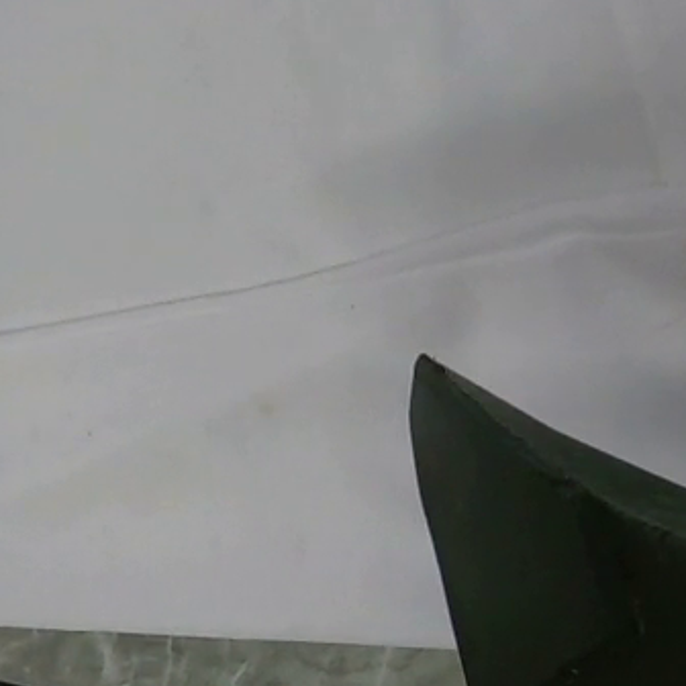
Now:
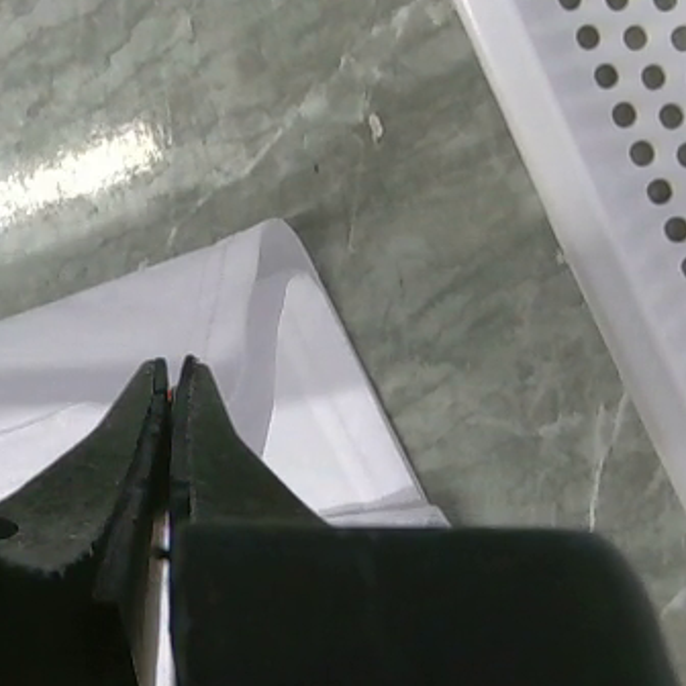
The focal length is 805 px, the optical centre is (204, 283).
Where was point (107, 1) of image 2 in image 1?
out of view
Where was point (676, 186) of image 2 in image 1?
out of view
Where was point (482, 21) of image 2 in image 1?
out of view
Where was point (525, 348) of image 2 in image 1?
out of view
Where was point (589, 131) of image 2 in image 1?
out of view
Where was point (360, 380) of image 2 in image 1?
out of view
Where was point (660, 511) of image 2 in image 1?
out of view
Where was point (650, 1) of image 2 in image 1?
out of view
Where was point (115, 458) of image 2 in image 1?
on the gripper
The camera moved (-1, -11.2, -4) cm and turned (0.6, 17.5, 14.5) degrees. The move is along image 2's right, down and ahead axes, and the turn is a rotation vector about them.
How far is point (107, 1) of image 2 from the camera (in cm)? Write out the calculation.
In image 1: out of view, so can't triangulate
Depth ≈ 25.0 cm
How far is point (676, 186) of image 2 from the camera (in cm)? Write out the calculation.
In image 1: out of view, so can't triangulate
Depth ≈ 22.3 cm
